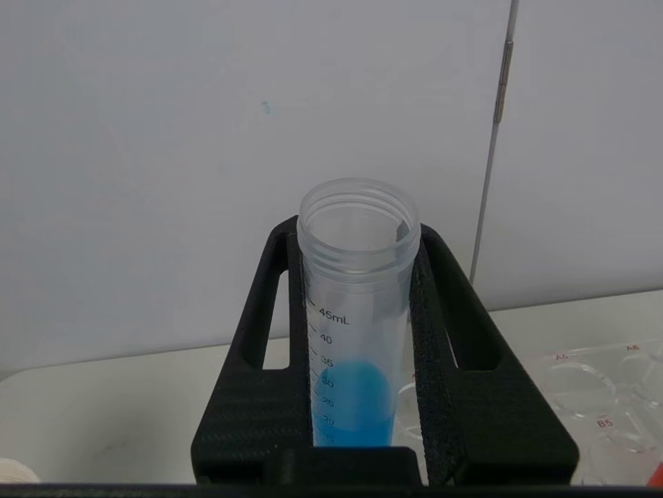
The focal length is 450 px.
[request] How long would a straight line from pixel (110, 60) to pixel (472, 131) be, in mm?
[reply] 205 mm
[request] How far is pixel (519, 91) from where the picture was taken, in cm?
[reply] 25.7 cm
